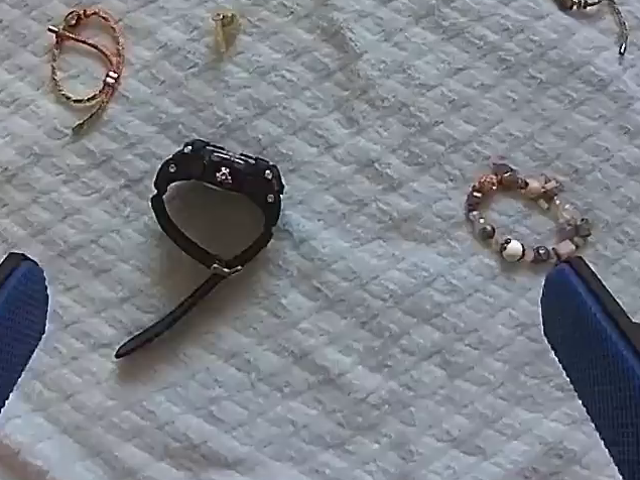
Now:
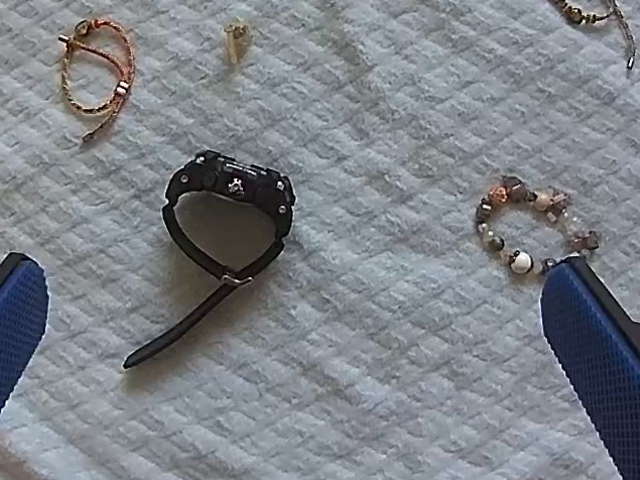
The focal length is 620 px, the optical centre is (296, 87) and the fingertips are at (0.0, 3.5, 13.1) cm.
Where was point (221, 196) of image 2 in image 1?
[210, 185]
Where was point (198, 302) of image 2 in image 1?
[188, 291]
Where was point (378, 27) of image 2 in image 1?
[368, 14]
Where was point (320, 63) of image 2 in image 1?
[309, 50]
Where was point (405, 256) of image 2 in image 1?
[396, 244]
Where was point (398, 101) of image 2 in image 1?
[388, 88]
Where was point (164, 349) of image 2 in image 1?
[155, 339]
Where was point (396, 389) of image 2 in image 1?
[388, 378]
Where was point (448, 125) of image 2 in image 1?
[438, 112]
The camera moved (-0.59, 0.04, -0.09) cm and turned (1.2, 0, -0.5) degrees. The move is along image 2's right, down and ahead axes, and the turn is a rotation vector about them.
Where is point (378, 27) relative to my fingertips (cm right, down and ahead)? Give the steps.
Match in image 1: (368, 14)
Lens distortion: too large to triangulate
Depth by eye: about 36.5 cm
Right of the camera = (x - centre x) * depth / focal length = (378 - 296) * 36.5 / 620 = 4.8 cm
Down from the camera = (y - centre y) * depth / focal length = (27 - 87) * 36.5 / 620 = -3.5 cm
From the fingertips = (right, down, depth) - fingertips = (4.8, -3.5, 36.5) - (0.0, 3.5, 13.1) = (4.8, -7.0, 23.4) cm
Would the fingertips close on that exact spot? no
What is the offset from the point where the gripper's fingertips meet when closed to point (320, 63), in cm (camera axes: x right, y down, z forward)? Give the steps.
Match in image 1: (309, 50)
Lens distortion: too large to triangulate
Depth by eye: about 36.1 cm
Right of the camera = (x - centre x) * depth / focal length = (320 - 296) * 36.1 / 620 = 1.4 cm
Down from the camera = (y - centre y) * depth / focal length = (63 - 87) * 36.1 / 620 = -1.4 cm
From the fingertips = (right, down, depth) - fingertips = (1.4, -1.4, 36.1) - (0.0, 3.5, 13.1) = (1.4, -4.9, 23.0) cm
Would the fingertips close on that exact spot? no
